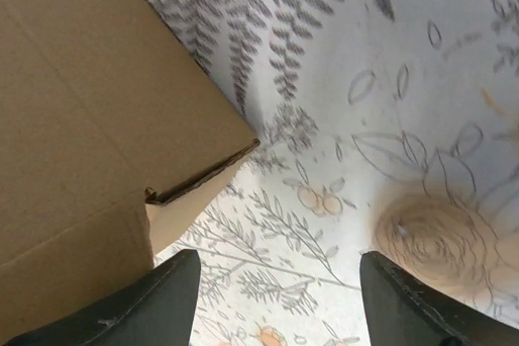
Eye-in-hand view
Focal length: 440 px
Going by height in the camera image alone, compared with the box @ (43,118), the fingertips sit lower.
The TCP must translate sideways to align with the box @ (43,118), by 0.07 metres to the left.
